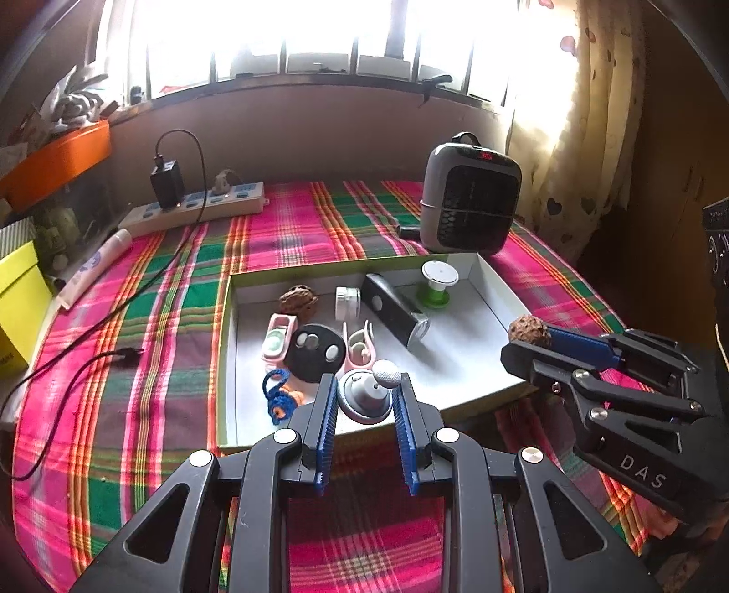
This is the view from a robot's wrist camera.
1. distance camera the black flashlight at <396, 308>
0.216 metres
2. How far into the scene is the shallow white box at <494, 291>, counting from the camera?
0.253 metres
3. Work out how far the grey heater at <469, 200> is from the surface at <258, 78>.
0.453 metres
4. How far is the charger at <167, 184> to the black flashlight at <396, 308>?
0.375 metres
